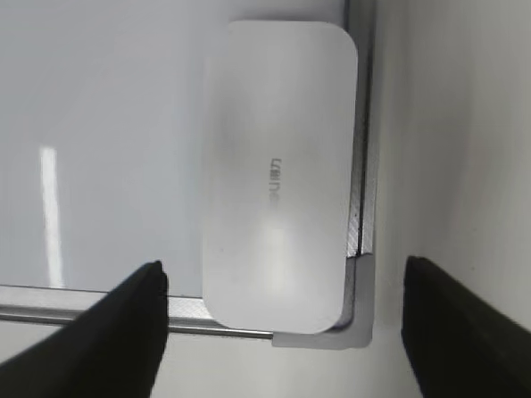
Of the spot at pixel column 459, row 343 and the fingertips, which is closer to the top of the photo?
The fingertips are nearer the top of the photo than the spot at pixel column 459, row 343.
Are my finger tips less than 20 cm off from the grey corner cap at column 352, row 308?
Yes
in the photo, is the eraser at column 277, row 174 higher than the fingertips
Yes.
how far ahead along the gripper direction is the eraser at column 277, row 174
Something like 7.9 cm.
